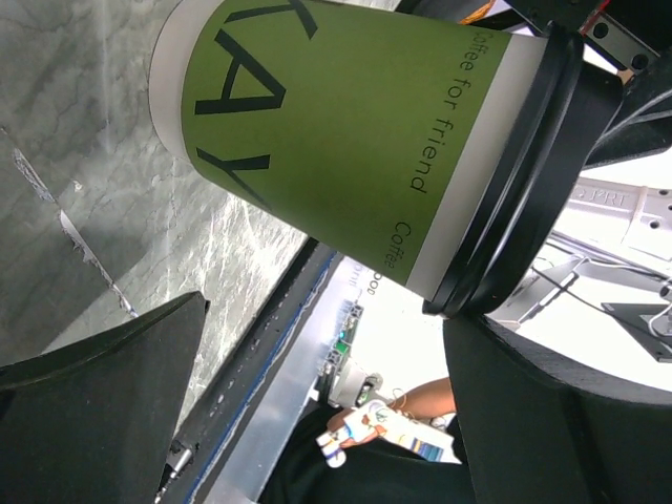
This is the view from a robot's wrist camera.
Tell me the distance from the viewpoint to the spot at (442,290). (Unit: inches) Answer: Approx. 4.1 inches
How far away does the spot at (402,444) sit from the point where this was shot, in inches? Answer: Approx. 40.0 inches
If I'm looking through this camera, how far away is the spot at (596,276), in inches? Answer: Approx. 31.3 inches
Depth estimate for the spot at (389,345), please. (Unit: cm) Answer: Approx. 103.0 centimeters
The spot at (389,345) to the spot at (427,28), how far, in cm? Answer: Approx. 97.9 centimeters
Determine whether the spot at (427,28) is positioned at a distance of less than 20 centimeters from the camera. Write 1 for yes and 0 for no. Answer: 1
